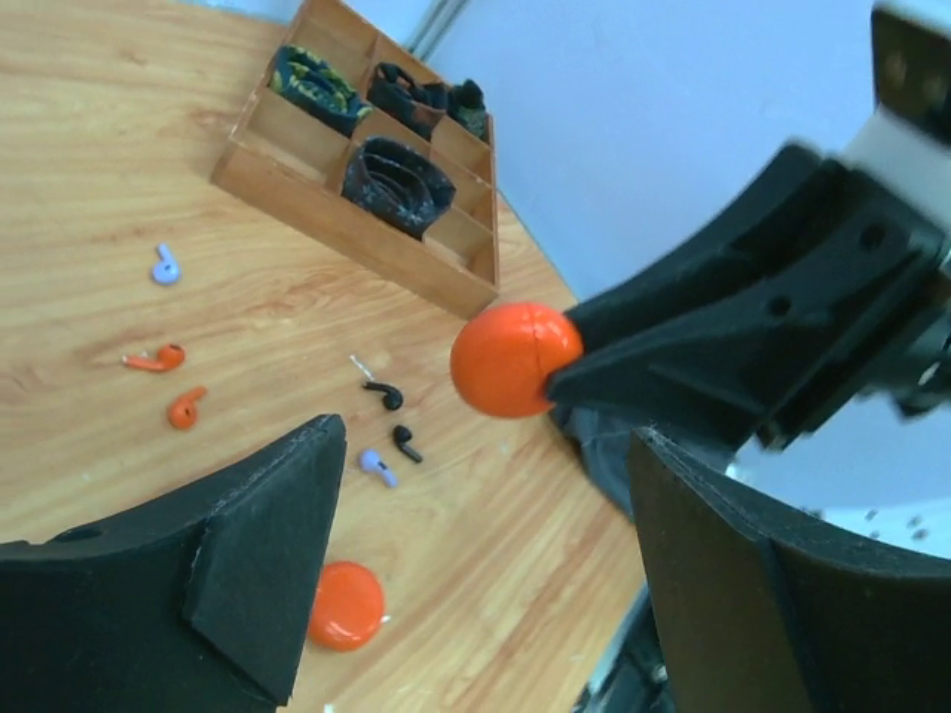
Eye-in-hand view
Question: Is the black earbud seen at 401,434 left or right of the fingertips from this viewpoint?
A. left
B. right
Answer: A

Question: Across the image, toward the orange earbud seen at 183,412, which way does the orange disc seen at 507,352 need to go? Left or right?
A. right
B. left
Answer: B

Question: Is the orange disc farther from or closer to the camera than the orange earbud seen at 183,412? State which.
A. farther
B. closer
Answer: B

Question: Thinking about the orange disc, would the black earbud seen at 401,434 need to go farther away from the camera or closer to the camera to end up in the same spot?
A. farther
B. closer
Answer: B

